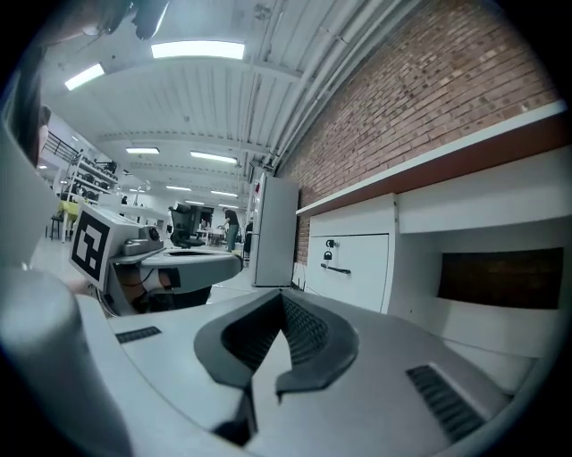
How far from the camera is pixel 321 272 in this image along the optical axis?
0.408 meters

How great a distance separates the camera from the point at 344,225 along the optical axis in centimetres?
34.3

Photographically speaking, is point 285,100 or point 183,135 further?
point 183,135

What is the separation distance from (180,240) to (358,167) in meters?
2.795

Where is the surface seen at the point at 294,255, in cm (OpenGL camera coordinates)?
(16.9, -45.6, -193.9)

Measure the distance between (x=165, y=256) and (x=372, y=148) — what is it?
48.16 inches

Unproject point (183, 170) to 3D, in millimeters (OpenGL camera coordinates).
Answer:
(-3408, 1878, -3865)

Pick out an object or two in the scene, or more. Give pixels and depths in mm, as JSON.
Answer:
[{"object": "drawer", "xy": [355, 267], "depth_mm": 286}]

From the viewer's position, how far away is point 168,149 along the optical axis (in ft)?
9.505

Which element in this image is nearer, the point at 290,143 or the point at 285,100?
the point at 285,100

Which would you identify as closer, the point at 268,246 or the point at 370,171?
the point at 370,171

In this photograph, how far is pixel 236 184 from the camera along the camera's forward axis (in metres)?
4.356

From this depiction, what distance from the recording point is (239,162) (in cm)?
358.5

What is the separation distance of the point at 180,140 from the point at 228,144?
1221mm

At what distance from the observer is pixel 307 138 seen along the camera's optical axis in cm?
199.5

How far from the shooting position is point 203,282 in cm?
10.5

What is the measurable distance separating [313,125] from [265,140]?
1.450 meters

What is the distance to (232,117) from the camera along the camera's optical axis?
2205 mm
